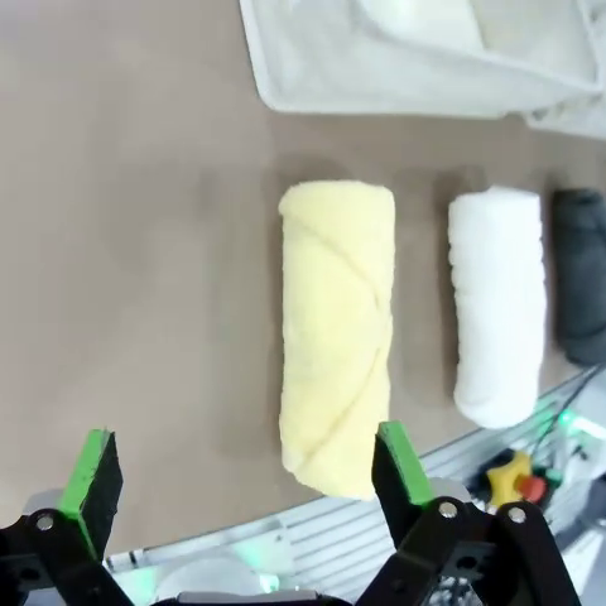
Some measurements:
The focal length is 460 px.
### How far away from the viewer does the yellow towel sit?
Roughly 28.8 centimetres.

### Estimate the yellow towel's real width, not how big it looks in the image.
Close to 7.5 centimetres.

